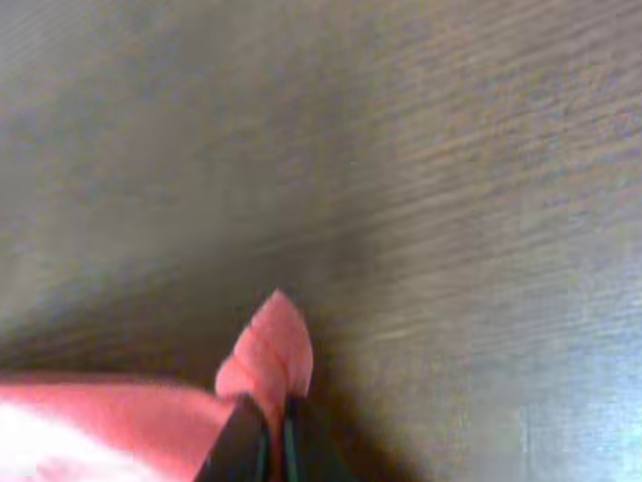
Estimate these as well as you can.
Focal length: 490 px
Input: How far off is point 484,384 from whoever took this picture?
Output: 12.9 cm
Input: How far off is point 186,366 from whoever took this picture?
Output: 15.5 cm
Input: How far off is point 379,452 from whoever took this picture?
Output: 13.8 cm
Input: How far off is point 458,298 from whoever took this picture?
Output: 12.9 cm
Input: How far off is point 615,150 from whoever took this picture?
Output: 11.7 cm
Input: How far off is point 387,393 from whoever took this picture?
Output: 13.6 cm
